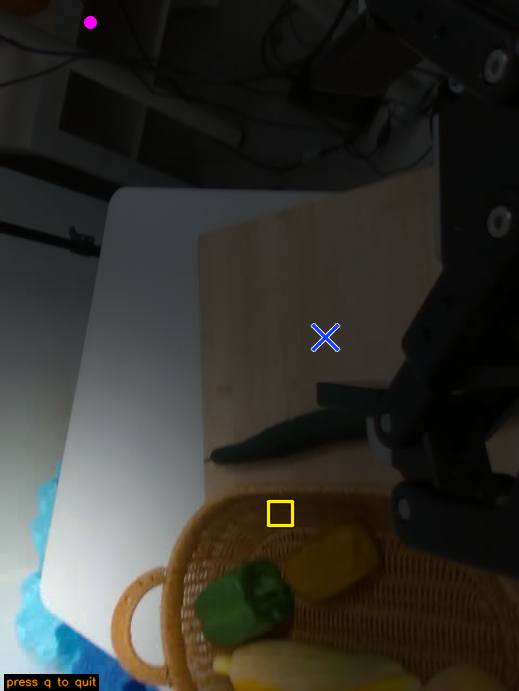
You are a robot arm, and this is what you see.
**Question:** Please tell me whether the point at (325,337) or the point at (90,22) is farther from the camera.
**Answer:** The point at (90,22).

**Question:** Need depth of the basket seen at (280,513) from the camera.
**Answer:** About 64.5 centimetres.

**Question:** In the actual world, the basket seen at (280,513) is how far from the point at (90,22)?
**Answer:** About 150.3 centimetres.

